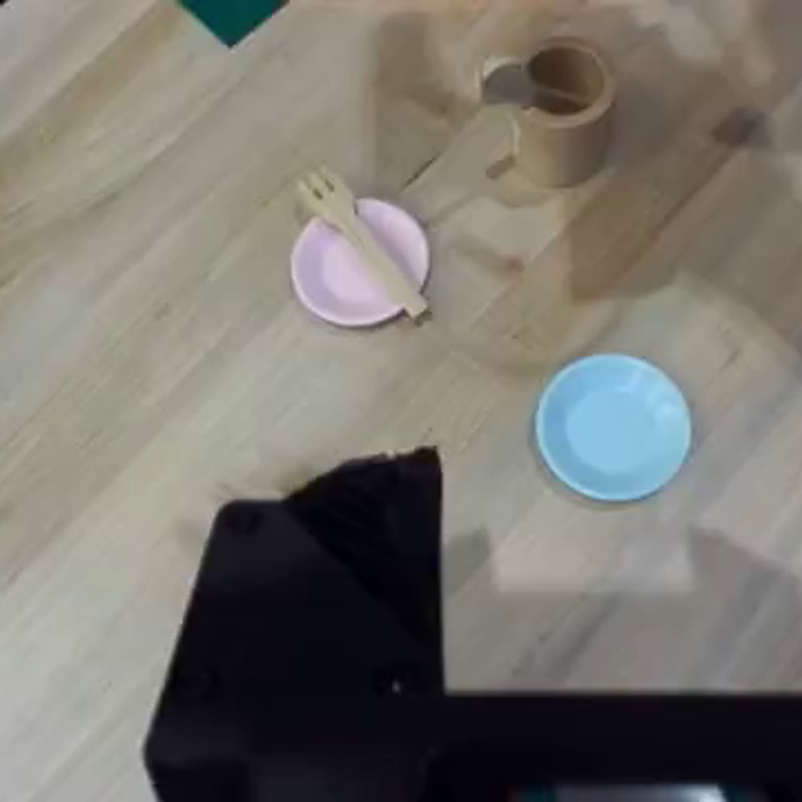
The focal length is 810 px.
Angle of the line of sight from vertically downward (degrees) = 19°
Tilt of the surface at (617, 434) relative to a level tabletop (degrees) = 1°
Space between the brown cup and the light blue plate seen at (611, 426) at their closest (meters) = 0.11 m
